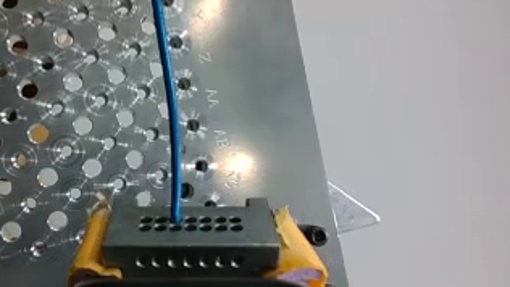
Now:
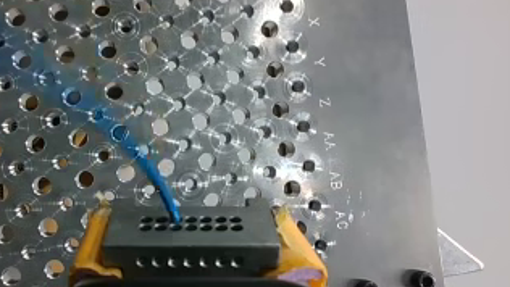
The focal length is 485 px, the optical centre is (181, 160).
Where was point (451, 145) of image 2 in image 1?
[339, 100]
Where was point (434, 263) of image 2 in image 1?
[327, 219]
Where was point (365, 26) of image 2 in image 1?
out of view
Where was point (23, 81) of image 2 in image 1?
out of view
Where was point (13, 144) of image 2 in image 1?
out of view
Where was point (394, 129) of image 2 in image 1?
[278, 83]
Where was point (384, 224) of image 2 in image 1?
[274, 182]
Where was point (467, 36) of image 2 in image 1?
out of view
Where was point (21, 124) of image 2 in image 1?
out of view
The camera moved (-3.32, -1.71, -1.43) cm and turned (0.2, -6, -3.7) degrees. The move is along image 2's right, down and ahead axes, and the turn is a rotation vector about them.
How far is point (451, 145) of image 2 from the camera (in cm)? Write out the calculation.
Same point in image 1: (339, 100)
Lens distortion: small
Corrected for the turn = (339, 100) rotated by (-0.2, 6, 3.7) degrees = (401, 112)
Disparity in x = 401 − 451 = -50 px
Pixels from centre = 401 − 181 = 220 px
Depth = (focal length × move right − pixels from centre × move ahead) ÷ disparity = (485 × (-3.32) − 220 × (-1.43)) ÷ (-50) = (-1610.2 − (-314.6)) ÷ (-50) = -1295.6 ÷ (-50) = 25.9 cm
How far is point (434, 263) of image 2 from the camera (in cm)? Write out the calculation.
Same point in image 1: (327, 219)
Lens distortion: small
Corrected for the turn = (327, 219) rotated by (-0.2, 6, 3.7) degrees = (380, 234)
Disparity in x = 380 − 434 = -54 px
Pixels from centre = 380 − 181 = 199 px
Depth = (focal length × move right − pixels from centre × move ahead) ÷ disparity = (485 × (-3.32) − 199 × (-1.43)) ÷ (-54) = (-1610.2 − (-284.57)) ÷ (-54) = -1325.63 ÷ (-54) = 24.5 cm
